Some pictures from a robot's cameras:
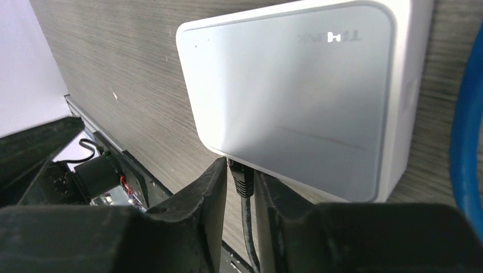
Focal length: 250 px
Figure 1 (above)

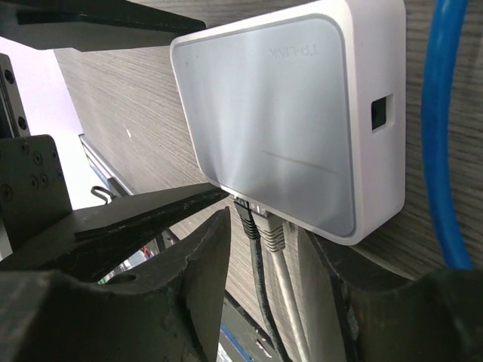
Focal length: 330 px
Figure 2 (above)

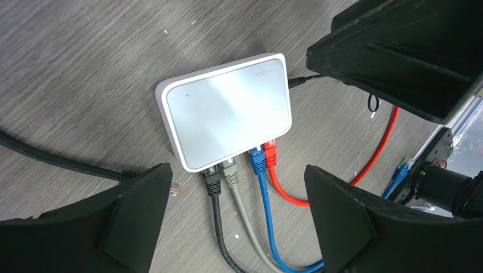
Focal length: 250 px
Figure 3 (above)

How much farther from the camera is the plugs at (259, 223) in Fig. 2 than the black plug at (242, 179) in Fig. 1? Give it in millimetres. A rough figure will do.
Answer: 23 mm
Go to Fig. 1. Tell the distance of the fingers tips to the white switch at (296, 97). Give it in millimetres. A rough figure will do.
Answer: 75 mm
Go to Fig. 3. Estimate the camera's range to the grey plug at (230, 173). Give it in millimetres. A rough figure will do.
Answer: 215 mm
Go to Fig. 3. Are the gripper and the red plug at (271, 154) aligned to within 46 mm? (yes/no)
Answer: no
